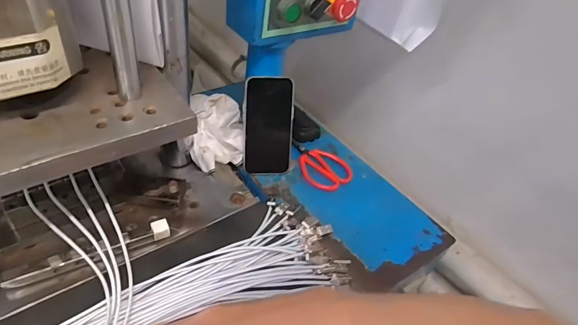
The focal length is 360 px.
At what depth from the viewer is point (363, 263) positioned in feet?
1.551

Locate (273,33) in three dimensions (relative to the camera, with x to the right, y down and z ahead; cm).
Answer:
(-2.2, -16.9, 46.4)

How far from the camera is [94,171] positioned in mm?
441

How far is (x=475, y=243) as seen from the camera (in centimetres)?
86.8

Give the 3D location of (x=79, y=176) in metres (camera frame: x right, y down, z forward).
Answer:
(-0.270, 0.019, 0.435)

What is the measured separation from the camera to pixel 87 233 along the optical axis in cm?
39.4

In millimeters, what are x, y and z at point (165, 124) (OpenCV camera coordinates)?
(-119, -37, 335)

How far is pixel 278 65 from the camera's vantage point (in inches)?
21.07

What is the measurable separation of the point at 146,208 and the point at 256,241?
0.158 metres

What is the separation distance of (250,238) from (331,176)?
17.7cm

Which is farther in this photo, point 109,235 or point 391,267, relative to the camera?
point 391,267

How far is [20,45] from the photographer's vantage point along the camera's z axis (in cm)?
26.2

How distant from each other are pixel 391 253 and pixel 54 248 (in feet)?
1.398

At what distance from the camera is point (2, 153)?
10.81 inches

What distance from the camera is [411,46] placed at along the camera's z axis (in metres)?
0.485

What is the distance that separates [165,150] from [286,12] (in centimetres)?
26.6

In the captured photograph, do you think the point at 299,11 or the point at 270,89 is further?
the point at 270,89

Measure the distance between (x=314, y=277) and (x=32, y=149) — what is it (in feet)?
1.071

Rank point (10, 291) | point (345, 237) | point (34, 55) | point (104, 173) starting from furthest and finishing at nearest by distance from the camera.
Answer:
1. point (345, 237)
2. point (104, 173)
3. point (10, 291)
4. point (34, 55)

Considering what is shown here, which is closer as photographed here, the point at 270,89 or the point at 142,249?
the point at 142,249

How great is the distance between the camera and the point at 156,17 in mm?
365

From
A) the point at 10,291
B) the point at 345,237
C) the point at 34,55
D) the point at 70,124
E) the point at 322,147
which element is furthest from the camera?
the point at 322,147

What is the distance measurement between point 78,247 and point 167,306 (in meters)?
0.124
